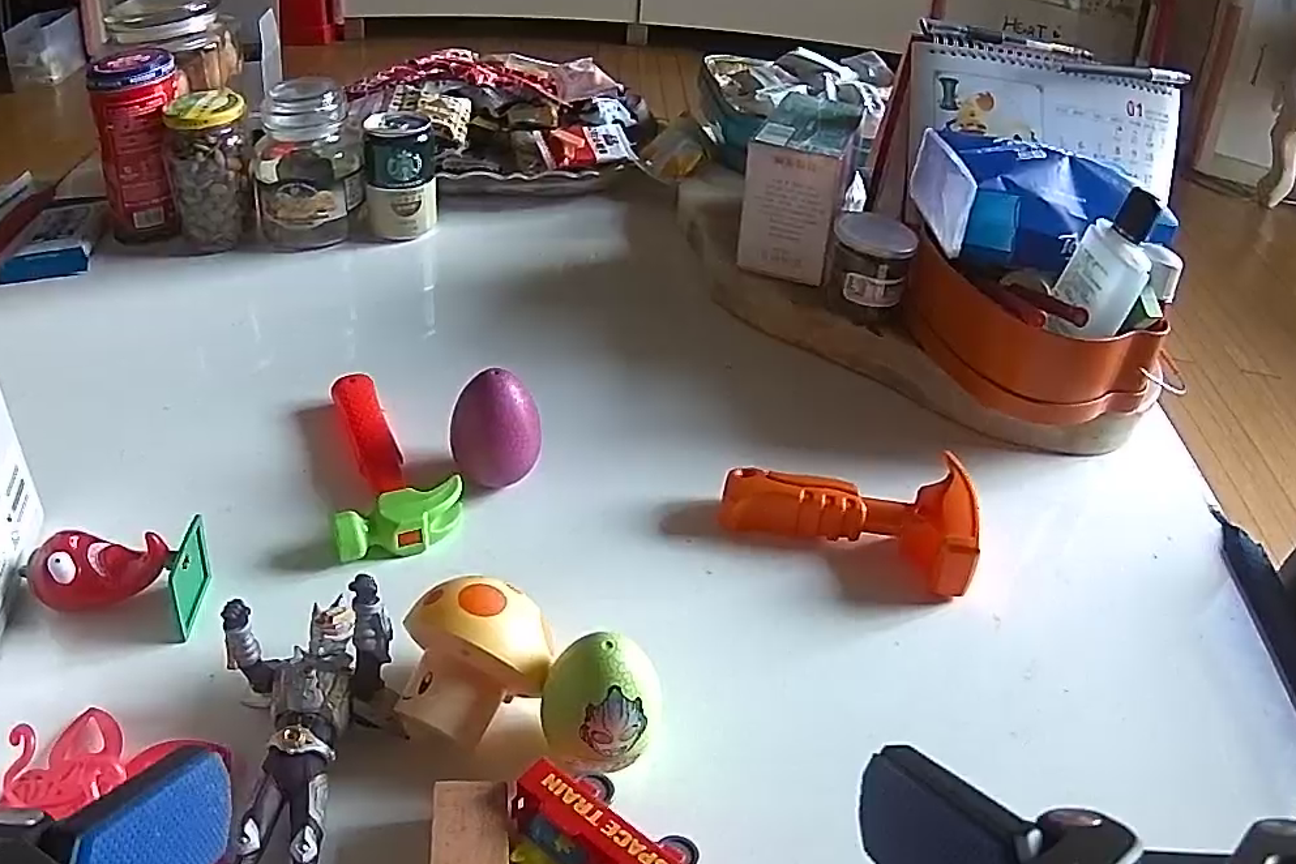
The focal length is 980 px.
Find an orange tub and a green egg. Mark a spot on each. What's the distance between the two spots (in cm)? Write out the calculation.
Orange tub: pixel (1039, 345), depth ≈ 50.6 cm
Green egg: pixel (602, 704), depth ≈ 36.4 cm
Offset in the image plane ≈ 31.4 cm
Depth offset = 50.6 − 36.4 = 14.2 cm
Straight-line distance = √(offset in the image plane² + depth offset²) = √(31.4² + 14.2²) = 34.5 cm
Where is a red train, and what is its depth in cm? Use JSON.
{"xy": [621, 854], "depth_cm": 33.5}
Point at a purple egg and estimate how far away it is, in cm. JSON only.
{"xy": [497, 430], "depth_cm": 49.6}
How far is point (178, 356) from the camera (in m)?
0.624
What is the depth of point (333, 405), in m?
0.585
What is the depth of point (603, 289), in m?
0.698
